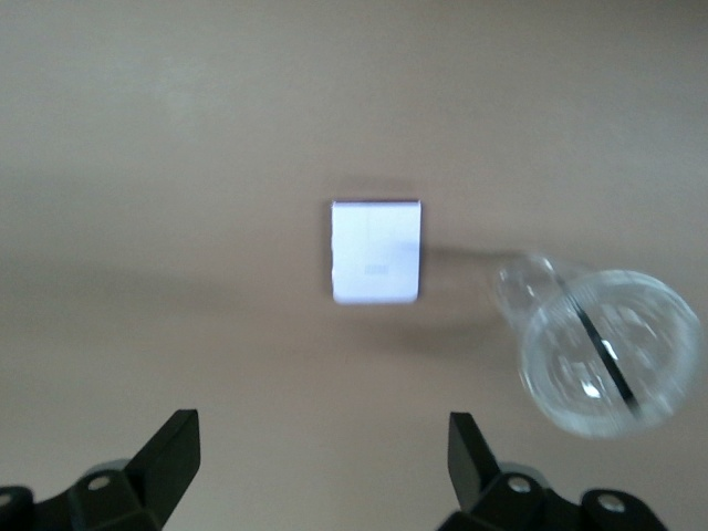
Q: Compared with the jaws, is the phone at pixel (376, 253) on the left or the right? Answer in JSON.
A: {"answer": "right"}
Q: According to the camera on the gripper, do we move up or down to point at the phone at pixel (376, 253)? Answer in JSON.
A: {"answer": "up"}
